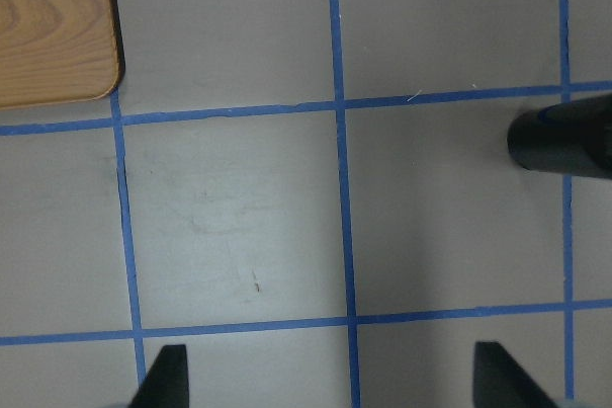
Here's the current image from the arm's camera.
Lining up the fingers on the standing bottle near (560,138) means moving them 222 mm to the right and 72 mm up.
Along the gripper's pointing direction, the standing bottle near (560,138) lies ahead of the fingertips by 253 mm.
